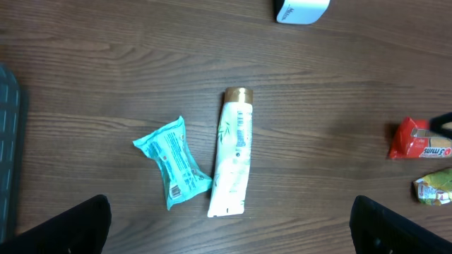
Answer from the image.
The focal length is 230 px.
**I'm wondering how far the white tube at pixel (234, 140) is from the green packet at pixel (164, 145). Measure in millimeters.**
110 mm

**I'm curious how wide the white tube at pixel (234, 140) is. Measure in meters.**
0.054 m

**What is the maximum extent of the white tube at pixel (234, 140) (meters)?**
0.210 m

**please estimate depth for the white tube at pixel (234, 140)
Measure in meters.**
0.365 m

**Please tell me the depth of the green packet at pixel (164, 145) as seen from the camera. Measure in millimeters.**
351 mm

